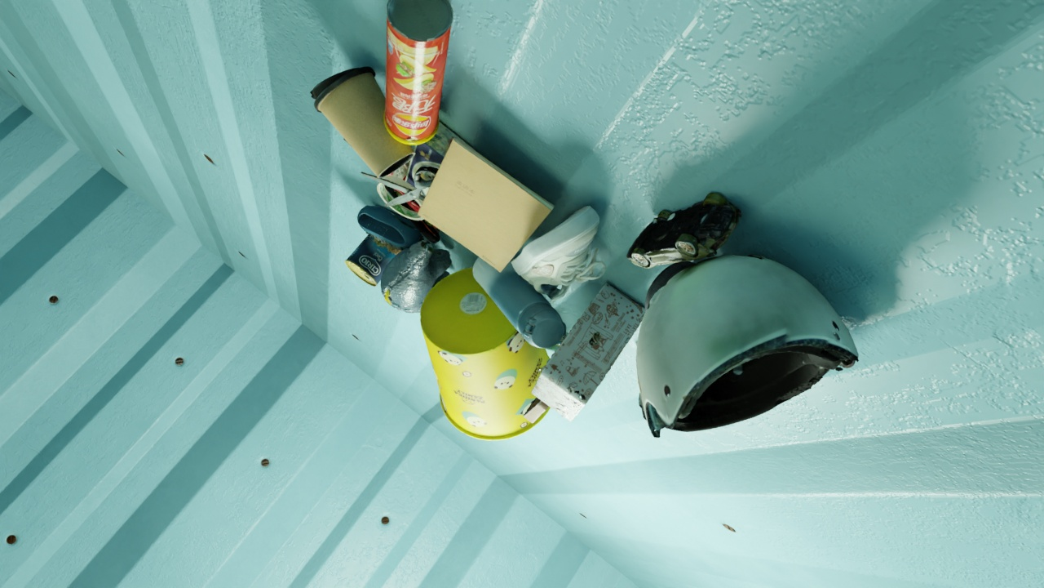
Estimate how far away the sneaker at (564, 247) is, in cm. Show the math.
Edges: (515, 272), (599, 217)
True size across the view ≈ 13.3 cm
Apparent size = sqrt((599 - 515)^2 + (272 - 217)^2) = 100 px
Focal length ≈ 750 px
Distance = focal length * true size / apparent size = 750 * 13.3 / 100 = 99.8 cm
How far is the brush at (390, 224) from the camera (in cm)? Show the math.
Edges: (360, 210), (422, 239)
True size across the view ≈ 12.6 cm
Apparent size = sqrt((422 - 360)^2 + (239 - 210)^2) = 68 px
Distance = focal length * true size / apparent size = 750 * 12.6 / 68 = 139.0 cm
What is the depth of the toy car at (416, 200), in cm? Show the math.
Edges: (430, 181), (430, 225)
True size across the view ≈ 6.8 cm
Apparent size = 225 - 181 = 44 px
Distance = focal length * true size / apparent size = 750 * 6.8 / 44 = 115.9 cm
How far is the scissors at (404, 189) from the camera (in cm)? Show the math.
Edges: (364, 175), (431, 182)
True size across the view ≈ 9.7 cm
Apparent size = sqrt((431 - 364)^2 + (182 - 175)^2) = 67 px
Distance = focal length * true size / apparent size = 750 * 9.7 / 67 = 108.6 cm
